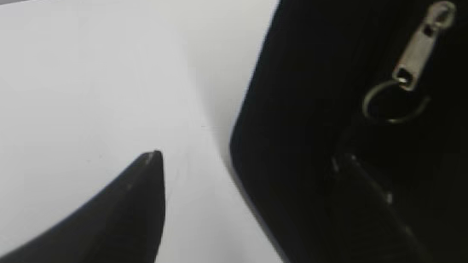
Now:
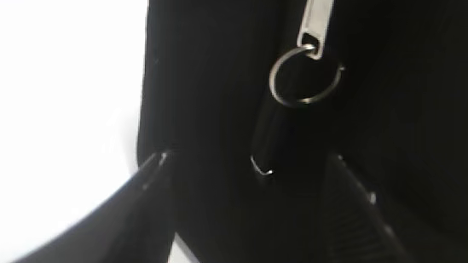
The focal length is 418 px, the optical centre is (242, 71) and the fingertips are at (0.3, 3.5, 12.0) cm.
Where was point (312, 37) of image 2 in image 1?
[407, 73]
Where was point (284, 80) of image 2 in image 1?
[375, 103]
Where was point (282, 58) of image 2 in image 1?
[378, 87]
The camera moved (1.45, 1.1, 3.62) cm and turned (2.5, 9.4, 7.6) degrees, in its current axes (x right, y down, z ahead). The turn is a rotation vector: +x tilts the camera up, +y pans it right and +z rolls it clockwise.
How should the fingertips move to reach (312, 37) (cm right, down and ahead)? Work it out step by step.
Match in image 1: (407, 73)
Lens distortion: small
Corrected for the turn = (407, 73) rotated by (-2.5, -9.4, -7.6) degrees = (332, 74)
Shift in y = 74 - 37 = 37 px
Pixels from centre = 74 - 71 = 3 px
Depth = (focal length * move down - pixels from centre * move ahead) / shift = (418 * 1.1 - 3 * 3.62) / 37 = (459.8 - 10.86) / 37 = 448.94 / 37 = 12.1 cm
Right of the camera = (x - centre x) * depth / focal length = (312 - 242) * 12.1 / 418 = 2.0 cm
Down from the camera = (y - centre y) * depth / focal length = (37 - 71) * 12.1 / 418 = -1.0 cm
Offset = (right, down, depth) - fingertips = (2.0, -1.0, 12.1) - (0.3, 3.5, 12.0) = (1.7, -4.5, 0.1) cm
Would the fingertips close on that exact spot? no
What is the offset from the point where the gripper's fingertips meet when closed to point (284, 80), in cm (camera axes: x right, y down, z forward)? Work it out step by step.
Match in image 1: (375, 103)
Lens distortion: small
Corrected for the turn = (375, 103) rotated by (-2.5, -9.4, -7.6) degrees = (307, 107)
Shift in y = 107 - 80 = 27 px
Pixels from centre = 107 - 71 = 36 px
Depth = (focal length * move down - pixels from centre * move ahead) / shift = (418 * 1.1 - 36 * 3.62) / 27 = (459.8 - 130.32) / 27 = 329.48 / 27 = 12.2 cm
Right of the camera = (x - centre x) * depth / focal length = (284 - 242) * 12.2 / 418 = 1.2 cm
Down from the camera = (y - centre y) * depth / focal length = (80 - 71) * 12.2 / 418 = 0.3 cm
Offset = (right, down, depth) - fingertips = (1.2, 0.3, 12.2) - (0.3, 3.5, 12.0) = (0.9, -3.2, 0.2) cm
Would the fingertips close on that exact spot? no
